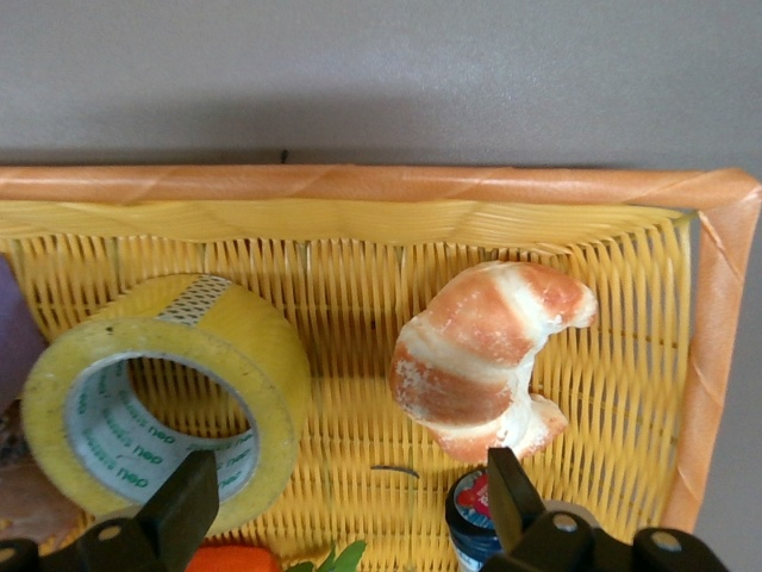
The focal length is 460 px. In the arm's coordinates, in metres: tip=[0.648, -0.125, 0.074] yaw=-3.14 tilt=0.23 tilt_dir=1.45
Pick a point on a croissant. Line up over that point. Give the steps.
Croissant: pixel (482, 359)
Going straight down, the gripper lands at: (364, 359)
Offset right in the picture: about 0.049 m
Offset up in the picture: about 0.024 m
Picture right, in the arm's axes = (cos(yaw), sin(yaw)) = (cos(-3.14), sin(-3.14)) = (-1.000, -0.002)
Picture up, in the arm's axes = (-sin(yaw), cos(yaw)) = (0.002, -1.000)
Move = offset right * picture right + offset up * picture up = 0.049 * (-1.000, -0.002) + 0.024 * (0.002, -1.000) = (-0.049, -0.024) m
Target = tip + move = (0.648, -0.125) + (-0.049, -0.024) = (0.599, -0.149) m
Distance to move = sqrt((-0.049)^2 + (-0.024)^2) = 0.055 m
Lined up already (within 0.02 m)? 0.055 >= 0.02, so no
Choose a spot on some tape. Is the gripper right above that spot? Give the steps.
Tape: pixel (161, 399)
Going straight down, the gripper lands at: (364, 359)
Offset right in the picture: about -0.108 m
Offset up in the picture: about -0.026 m
Picture right, in the arm's axes = (cos(yaw), sin(yaw)) = (cos(-3.14), sin(-3.14)) = (-1.000, -0.002)
Picture up, in the arm's axes = (-sin(yaw), cos(yaw)) = (0.002, -1.000)
Move = offset right * picture right + offset up * picture up = -0.108 * (-1.000, -0.002) + (-0.026) * (0.002, -1.000) = (0.108, 0.026) m
Target = tip + move = (0.648, -0.125) + (0.108, 0.026) = (0.756, -0.099) m
Distance to move = sqrt(0.108^2 + 0.026^2) = 0.111 m
Lined up (within 0.02 m)? 0.111 >= 0.02, so no
